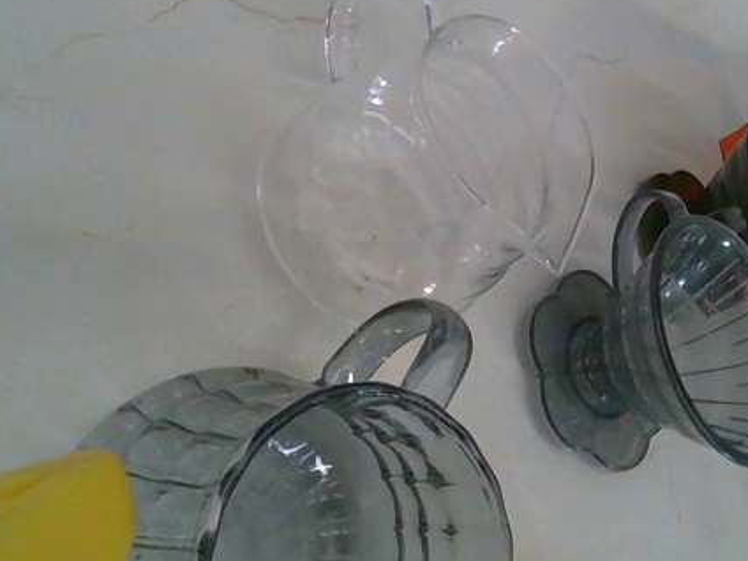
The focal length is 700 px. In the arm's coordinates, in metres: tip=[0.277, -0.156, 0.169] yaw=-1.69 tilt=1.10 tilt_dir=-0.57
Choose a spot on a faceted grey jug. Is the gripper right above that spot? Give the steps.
Faceted grey jug: pixel (323, 528)
Spot straight below the gripper: (133, 541)
Offset right in the image ≈ 0.057 m
Offset up in the image ≈ 0.006 m
Image right, in the arm's axes = (cos(yaw), sin(yaw)) = (cos(-1.69), sin(-1.69)) = (-0.119, -0.993)
Image up, in the arm's axes = (-sin(yaw), cos(yaw)) = (0.993, -0.119)
Move = offset right * image right + offset up * image up = 0.057 * (-0.119, -0.993) + 0.006 * (0.993, -0.119) = (-0.001, -0.057) m
Target = tip + move = (0.277, -0.156) + (-0.001, -0.057) = (0.276, -0.213) m
Distance to move = sqrt((-0.001)^2 + (-0.057)^2) = 0.057 m
Lined up (within 0.02 m)? 0.057 >= 0.02, so no
